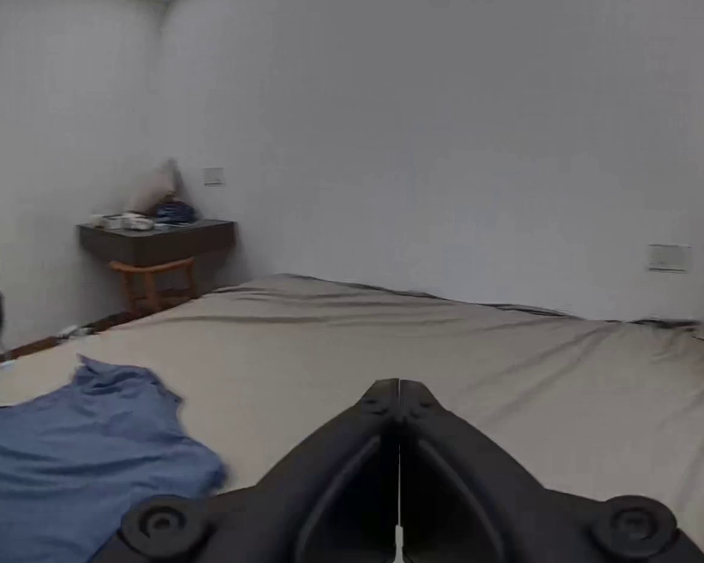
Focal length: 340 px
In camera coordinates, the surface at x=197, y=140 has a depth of 1.826 metres.
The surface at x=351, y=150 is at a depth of 1.370 metres.
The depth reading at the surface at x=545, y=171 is 1.030 metres.
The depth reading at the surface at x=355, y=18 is 1.196 metres.
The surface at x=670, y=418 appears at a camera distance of 0.479 metres.
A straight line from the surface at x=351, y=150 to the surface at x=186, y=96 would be 1.291 metres long.
